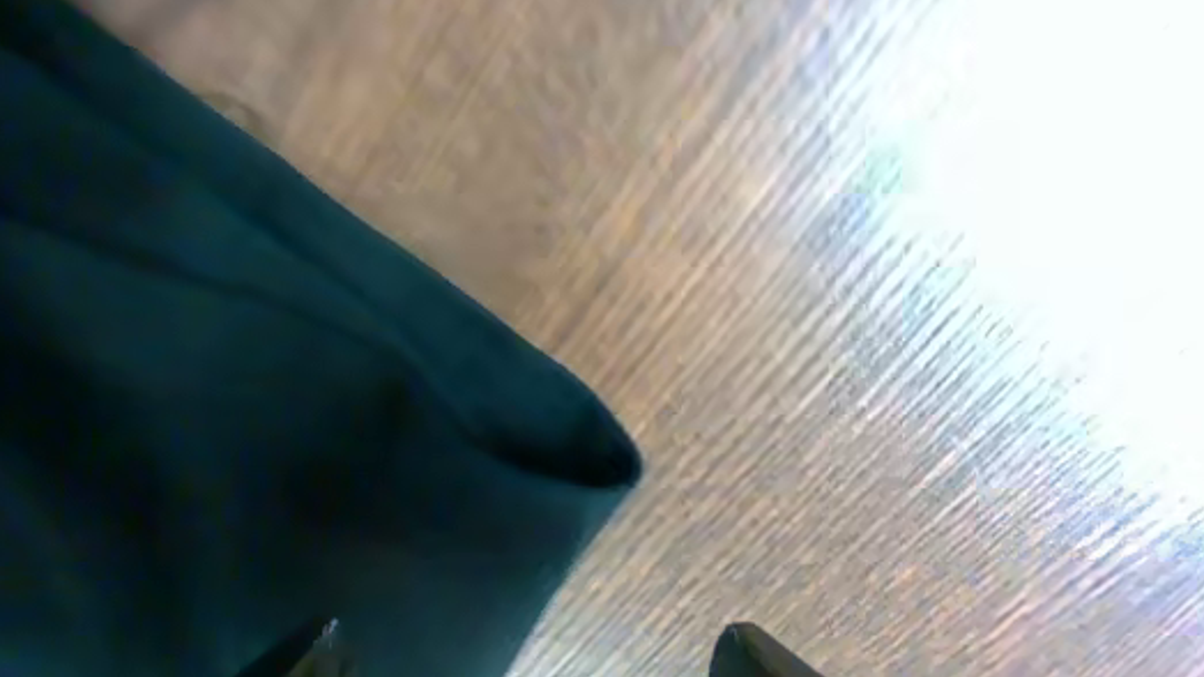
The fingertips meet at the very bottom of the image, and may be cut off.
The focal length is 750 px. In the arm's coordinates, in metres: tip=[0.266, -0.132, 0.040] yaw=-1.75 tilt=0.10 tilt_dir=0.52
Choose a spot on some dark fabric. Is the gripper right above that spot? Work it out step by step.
Dark fabric: pixel (178, 431)
Going straight down, the gripper lands at: (544, 478)
Gap right in the image ≈ -0.070 m
Gap up in the image ≈ 0.007 m
Image right, in the arm's axes = (cos(yaw), sin(yaw)) = (cos(-1.75), sin(-1.75)) = (-0.178, -0.984)
Image up, in the arm's axes = (-sin(yaw), cos(yaw)) = (0.984, -0.178)
Move = gap right × image right + gap up × image up = -0.070 × (-0.178, -0.984) + 0.007 × (0.984, -0.178) = (0.019, 0.068) m
New position = tip + move = (0.266, -0.132) + (0.019, 0.068) = (0.285, -0.064) m
Distance to move = √(0.019² + 0.068²) = 0.071 m
Lined up (within 0.02 m)? 0.071 ≥ 0.02, so no
